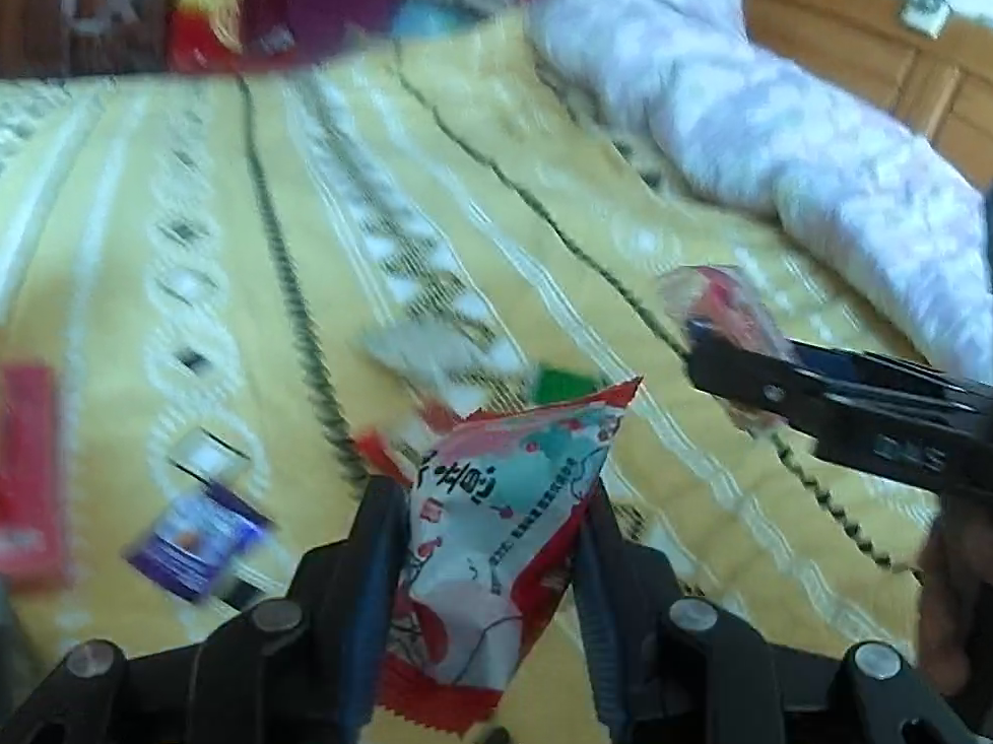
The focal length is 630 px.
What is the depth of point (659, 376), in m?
0.543
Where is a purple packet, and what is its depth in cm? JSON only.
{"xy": [206, 525], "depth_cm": 30.9}
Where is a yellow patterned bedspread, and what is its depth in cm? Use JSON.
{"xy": [194, 245], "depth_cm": 55.1}
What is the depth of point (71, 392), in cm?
36.5
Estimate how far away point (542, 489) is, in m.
0.099
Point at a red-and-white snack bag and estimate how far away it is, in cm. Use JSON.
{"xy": [505, 488], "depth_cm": 9.9}
